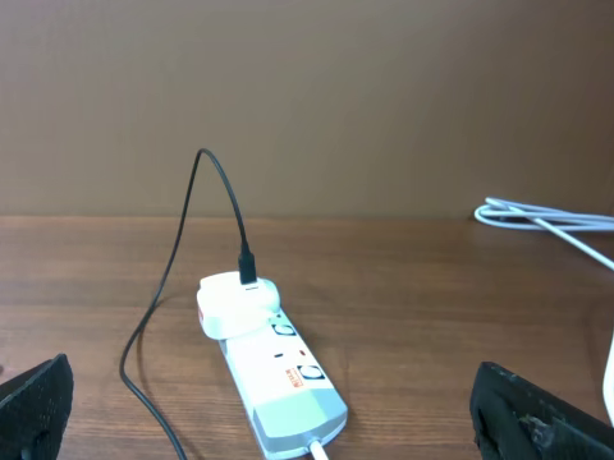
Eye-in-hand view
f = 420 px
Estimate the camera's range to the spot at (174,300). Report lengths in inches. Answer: about 17.0 in
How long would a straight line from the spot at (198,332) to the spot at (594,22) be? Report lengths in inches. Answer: about 24.3 in
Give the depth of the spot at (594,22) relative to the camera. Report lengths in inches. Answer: about 22.0 in
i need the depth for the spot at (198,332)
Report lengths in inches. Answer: about 15.3 in
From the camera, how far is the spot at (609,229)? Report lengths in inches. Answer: about 24.8 in
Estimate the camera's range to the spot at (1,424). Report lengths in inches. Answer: about 2.6 in
